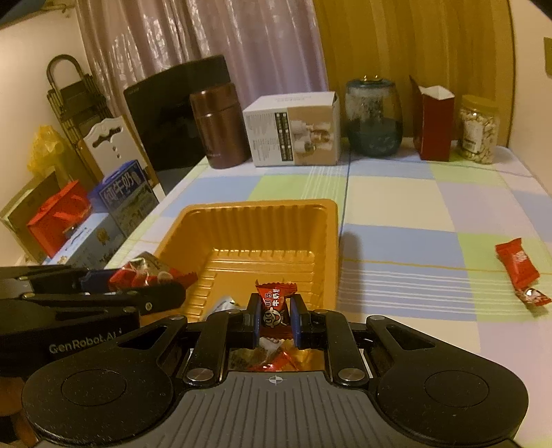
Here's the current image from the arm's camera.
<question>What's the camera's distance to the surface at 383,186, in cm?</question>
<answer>42</answer>
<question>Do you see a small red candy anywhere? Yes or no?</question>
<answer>Yes</answer>
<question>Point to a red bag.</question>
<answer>52,224</answer>
